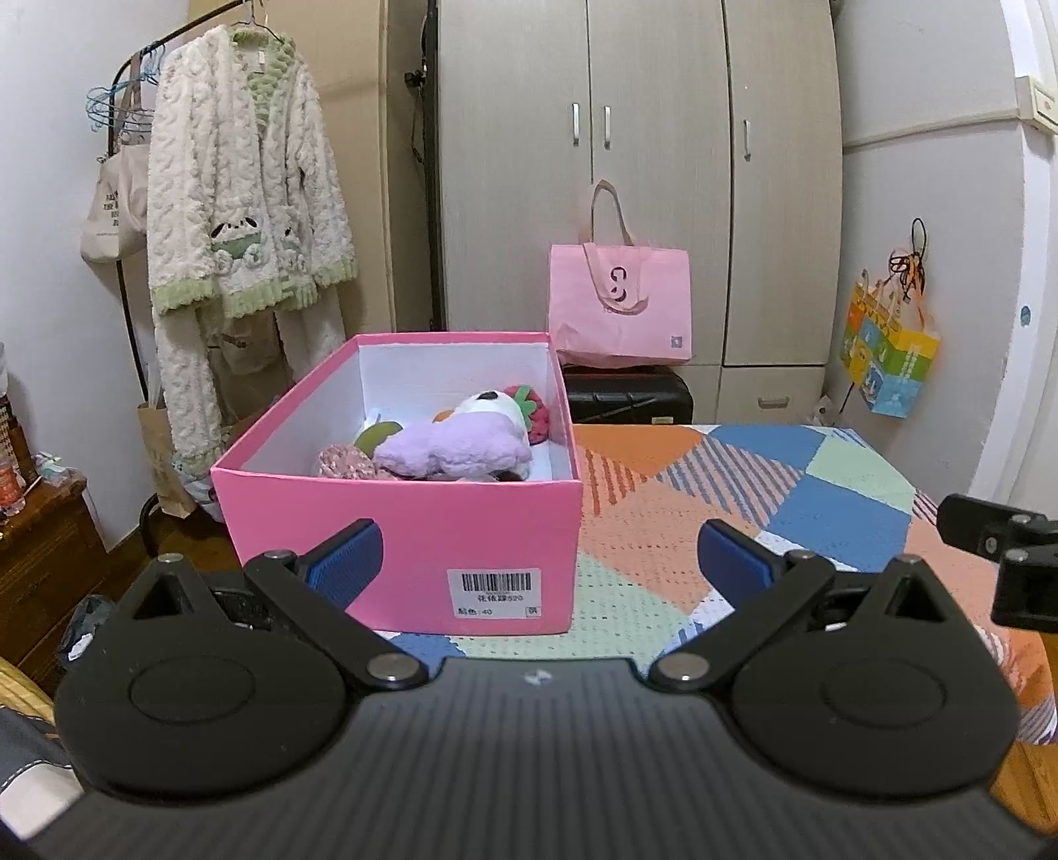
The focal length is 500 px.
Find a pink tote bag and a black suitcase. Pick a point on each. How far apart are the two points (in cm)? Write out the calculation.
Pink tote bag: pixel (619, 303), depth ≈ 105.0 cm
Black suitcase: pixel (633, 395), depth ≈ 102.3 cm
Difference across the image ≈ 20.4 cm
Depth difference = 105.0 - 102.3 = 2.7 cm
Total distance = √(difference across the image² + depth difference²) = √(20.4² + 2.7²) = 20.6 cm
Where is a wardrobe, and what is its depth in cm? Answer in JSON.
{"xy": [707, 108], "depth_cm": 98.2}
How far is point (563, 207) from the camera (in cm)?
107.9
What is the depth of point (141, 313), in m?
1.100
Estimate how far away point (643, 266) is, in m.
1.052
